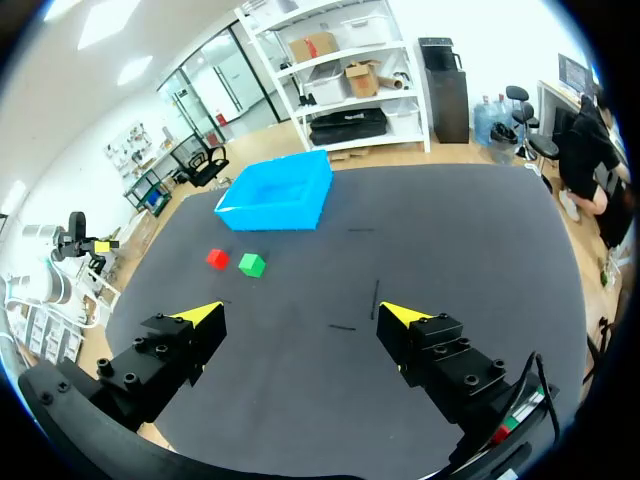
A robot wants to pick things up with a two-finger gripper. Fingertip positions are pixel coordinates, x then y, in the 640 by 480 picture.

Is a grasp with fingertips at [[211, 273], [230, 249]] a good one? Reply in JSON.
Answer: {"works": true}

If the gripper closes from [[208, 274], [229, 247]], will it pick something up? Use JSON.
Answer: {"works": true}

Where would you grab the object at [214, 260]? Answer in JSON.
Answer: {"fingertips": [[211, 271], [228, 250]]}

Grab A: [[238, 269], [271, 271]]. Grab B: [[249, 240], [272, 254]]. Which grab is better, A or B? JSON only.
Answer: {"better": "A", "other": "misses"}

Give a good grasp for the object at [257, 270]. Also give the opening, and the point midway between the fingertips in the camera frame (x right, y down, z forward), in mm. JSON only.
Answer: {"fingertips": [[249, 285], [260, 253]], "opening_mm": 68, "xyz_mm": [-96, 64, 368]}

